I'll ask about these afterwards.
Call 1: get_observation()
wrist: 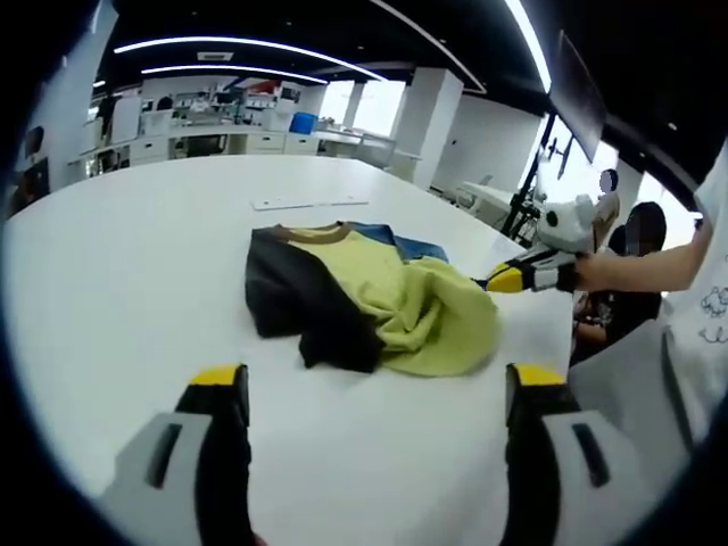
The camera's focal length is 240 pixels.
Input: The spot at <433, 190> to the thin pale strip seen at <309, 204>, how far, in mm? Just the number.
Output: 5017
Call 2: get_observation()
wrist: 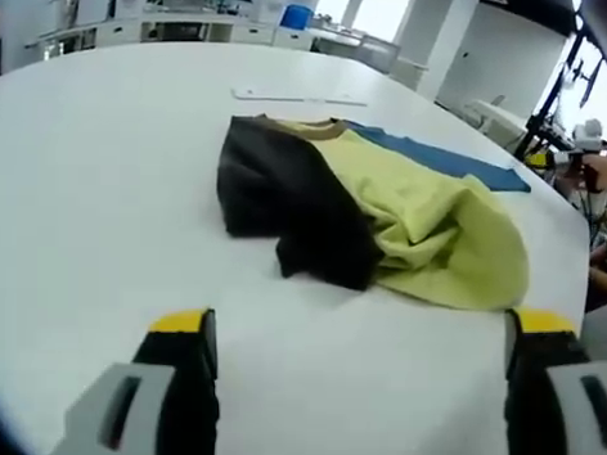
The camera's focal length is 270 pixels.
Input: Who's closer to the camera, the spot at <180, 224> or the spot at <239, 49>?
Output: spot at <180, 224>
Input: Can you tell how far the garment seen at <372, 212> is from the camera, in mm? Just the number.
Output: 190
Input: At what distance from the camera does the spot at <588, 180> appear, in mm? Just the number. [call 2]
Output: 306
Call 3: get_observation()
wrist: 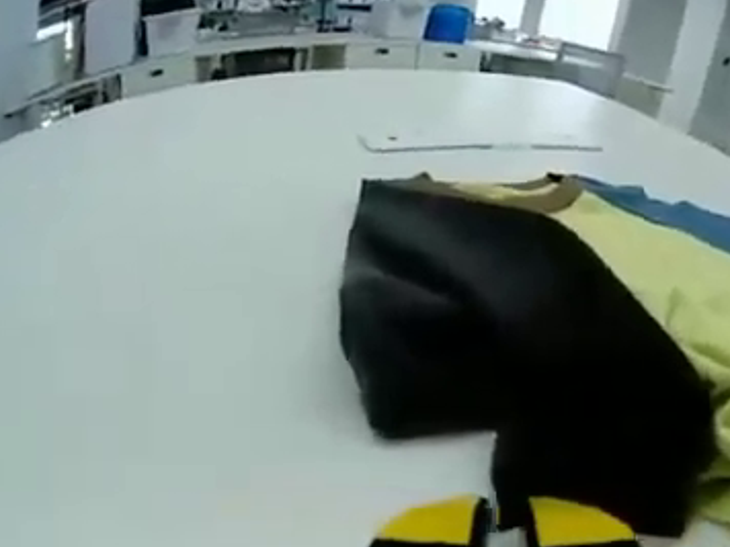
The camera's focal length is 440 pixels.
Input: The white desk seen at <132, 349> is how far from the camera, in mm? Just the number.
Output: 180
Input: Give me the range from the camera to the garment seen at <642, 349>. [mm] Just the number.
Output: 97
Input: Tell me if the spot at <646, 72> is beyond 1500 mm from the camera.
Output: yes
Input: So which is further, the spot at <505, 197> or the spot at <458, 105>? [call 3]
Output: spot at <458, 105>
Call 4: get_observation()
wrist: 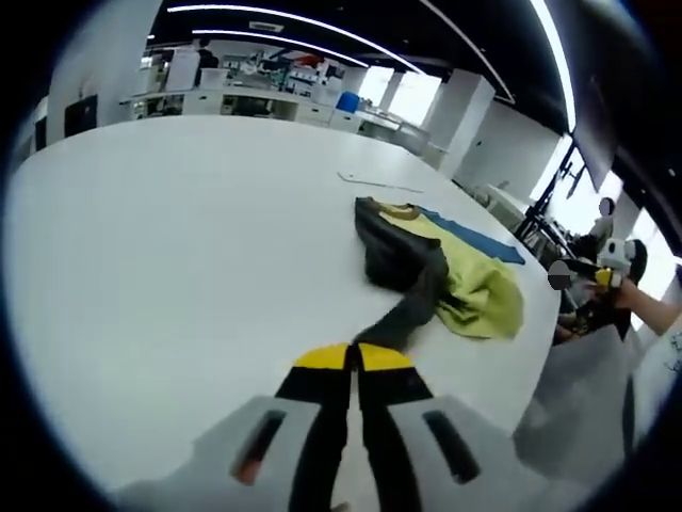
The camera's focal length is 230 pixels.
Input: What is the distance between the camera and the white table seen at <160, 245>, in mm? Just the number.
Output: 200
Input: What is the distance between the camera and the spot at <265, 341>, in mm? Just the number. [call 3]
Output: 184
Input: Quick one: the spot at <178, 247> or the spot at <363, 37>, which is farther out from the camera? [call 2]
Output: spot at <363, 37>
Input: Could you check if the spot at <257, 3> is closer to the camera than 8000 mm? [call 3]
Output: yes
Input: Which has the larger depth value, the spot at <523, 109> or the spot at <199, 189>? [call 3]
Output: spot at <523, 109>
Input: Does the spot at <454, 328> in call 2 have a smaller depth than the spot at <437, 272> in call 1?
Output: yes
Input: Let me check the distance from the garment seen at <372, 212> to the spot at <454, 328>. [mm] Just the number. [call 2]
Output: 115
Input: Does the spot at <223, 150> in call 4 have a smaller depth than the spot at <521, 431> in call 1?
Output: no
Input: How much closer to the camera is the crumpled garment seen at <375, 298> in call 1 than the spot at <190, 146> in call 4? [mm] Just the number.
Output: 191
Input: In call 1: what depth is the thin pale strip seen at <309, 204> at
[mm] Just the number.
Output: 510
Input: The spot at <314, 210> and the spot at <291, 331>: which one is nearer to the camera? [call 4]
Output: spot at <291, 331>
